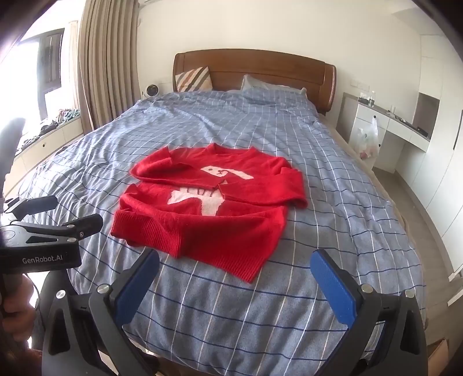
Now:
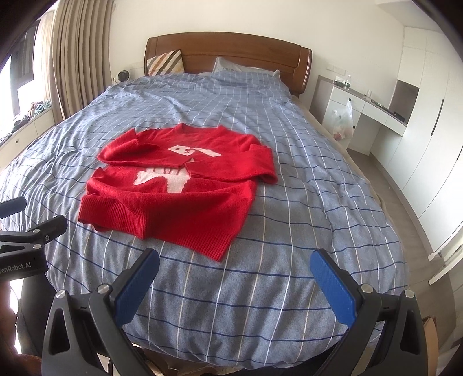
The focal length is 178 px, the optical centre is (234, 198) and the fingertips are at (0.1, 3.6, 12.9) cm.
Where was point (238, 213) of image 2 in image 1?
[271, 238]
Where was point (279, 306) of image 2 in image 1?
[302, 326]
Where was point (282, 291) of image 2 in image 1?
[307, 312]
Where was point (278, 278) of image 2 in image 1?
[304, 301]
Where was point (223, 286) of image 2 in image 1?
[251, 306]
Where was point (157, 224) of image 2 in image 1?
[191, 244]
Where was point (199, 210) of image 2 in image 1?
[233, 233]
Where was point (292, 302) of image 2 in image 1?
[315, 323]
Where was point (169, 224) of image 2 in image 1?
[203, 245]
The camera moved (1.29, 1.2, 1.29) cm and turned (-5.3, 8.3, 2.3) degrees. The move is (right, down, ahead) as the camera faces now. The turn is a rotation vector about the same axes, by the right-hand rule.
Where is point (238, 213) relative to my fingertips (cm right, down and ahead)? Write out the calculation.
Same point in image 1: (271, 238)
Lens distortion: small
Corrected for the turn = (271, 238) rotated by (5.3, -8.3, -2.3) degrees = (246, 219)
Shift in x = 246 - 238 = 8 px, too small to triangulate
Depth by eye ~ 26.3 cm
Right of the camera = (x - centre x) * depth / focal length = (238 - 234) * 26.3 / 178 = 0.6 cm
Down from the camera = (y - centre y) * depth / focal length = (213 - 198) * 26.3 / 178 = 2.2 cm
Offset = (right, down, depth) - fingertips = (0.6, 2.2, 26.3) - (0.1, 3.6, 12.9) = (0.5, -1.4, 13.4) cm
If I closed now, would that point be between the fingertips? no
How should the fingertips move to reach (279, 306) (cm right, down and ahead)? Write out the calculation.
Same point in image 1: (302, 326)
Lens distortion: too large to triangulate
Depth by eye ~ 21.9 cm
Right of the camera ~ 6.5 cm
Down from the camera ~ 15.6 cm
Offset = (right, down, depth) - fingertips = (6.5, 15.6, 21.9) - (0.1, 3.6, 12.9) = (6.4, 12.0, 9.0) cm
If I closed now, would that point be between the fingertips? no
